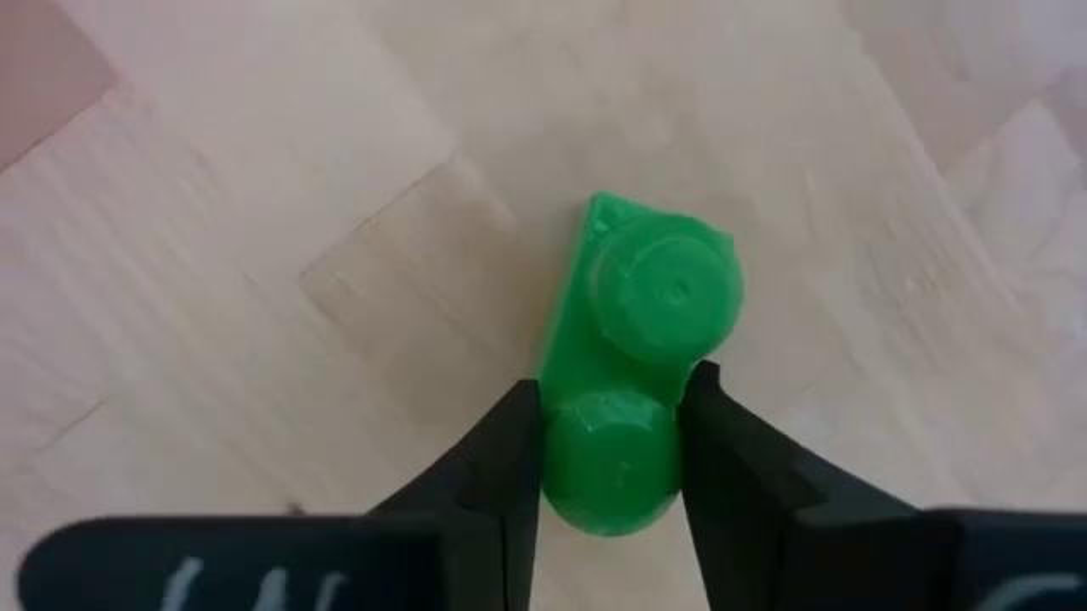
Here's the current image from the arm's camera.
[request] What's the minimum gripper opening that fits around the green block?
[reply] ~2.7 centimetres
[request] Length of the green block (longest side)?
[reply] ~5.7 centimetres
